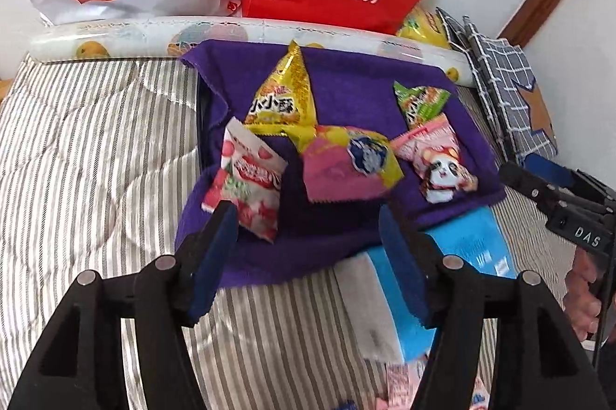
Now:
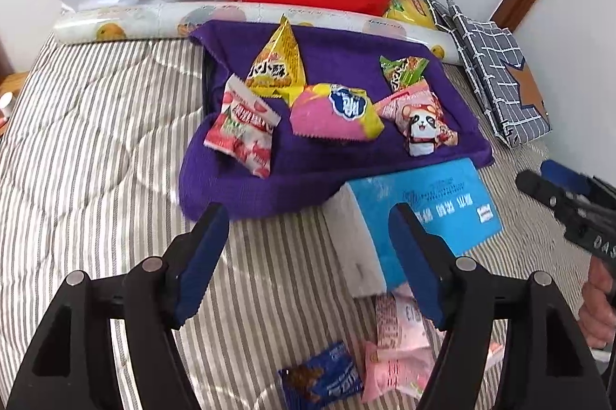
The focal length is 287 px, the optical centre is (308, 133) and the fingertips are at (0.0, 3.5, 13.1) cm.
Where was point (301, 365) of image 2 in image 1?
out of view
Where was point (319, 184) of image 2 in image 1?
[334, 253]
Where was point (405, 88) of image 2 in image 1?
[422, 123]
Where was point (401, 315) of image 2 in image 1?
[412, 373]
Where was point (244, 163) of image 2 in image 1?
[249, 227]
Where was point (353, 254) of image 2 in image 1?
[367, 321]
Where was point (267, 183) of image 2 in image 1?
[274, 247]
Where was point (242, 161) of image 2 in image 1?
[246, 226]
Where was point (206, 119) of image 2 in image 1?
[204, 174]
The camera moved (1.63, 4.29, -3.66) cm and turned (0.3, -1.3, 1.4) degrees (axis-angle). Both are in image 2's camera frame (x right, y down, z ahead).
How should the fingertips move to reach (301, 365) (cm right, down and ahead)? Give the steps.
In image 1: out of view, so can't triangulate
Depth by eye ≈ 15.9 cm
Right of the camera ≈ -0.6 cm
Down from the camera ≈ 17.0 cm
From the fingertips = (right, down, depth) − fingertips = (-0.6, 17.0, 15.9) − (0.0, 3.5, 13.1) = (-0.6, 13.5, 2.8) cm
Between the fingers? no
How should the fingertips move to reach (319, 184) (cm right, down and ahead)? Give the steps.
In image 1: (334, 253)
Lens distortion: too large to triangulate
Depth by eye ≈ 22.7 cm
Right of the camera = (x − centre x) × depth / focal length = (319 − 308) × 22.7 / 287 = 0.9 cm
Down from the camera = (y − centre y) × depth / focal length = (184 − 133) × 22.7 / 287 = 4.0 cm
From the fingertips = (right, down, depth) − fingertips = (0.9, 4.0, 22.7) − (0.0, 3.5, 13.1) = (0.9, 0.5, 9.6) cm
Between the fingers? no
